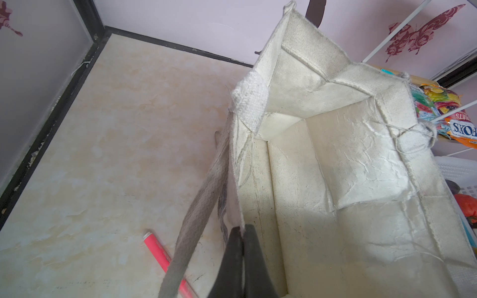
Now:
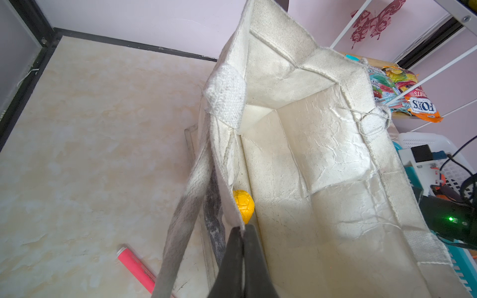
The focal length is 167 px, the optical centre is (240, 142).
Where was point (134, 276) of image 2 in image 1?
[156, 260]
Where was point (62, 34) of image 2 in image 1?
[111, 32]
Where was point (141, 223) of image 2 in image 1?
[166, 212]
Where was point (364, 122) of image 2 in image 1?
[402, 139]
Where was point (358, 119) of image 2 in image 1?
[395, 135]
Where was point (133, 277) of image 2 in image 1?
[155, 261]
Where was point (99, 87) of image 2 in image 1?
[138, 82]
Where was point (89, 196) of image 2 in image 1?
[123, 181]
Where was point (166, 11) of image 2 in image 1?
[204, 15]
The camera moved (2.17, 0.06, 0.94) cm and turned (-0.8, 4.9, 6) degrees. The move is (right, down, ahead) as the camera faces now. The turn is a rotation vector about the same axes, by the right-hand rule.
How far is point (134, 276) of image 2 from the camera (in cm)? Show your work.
Same point in image 1: (156, 260)
Lens distortion: small, but non-square pixels can throw off triangulation
Depth by eye ~ 26.0 cm
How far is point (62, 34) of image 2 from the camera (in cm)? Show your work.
Same point in image 1: (111, 32)
Lens distortion: small, but non-square pixels can throw off triangulation
Depth by eye ~ 42.3 cm
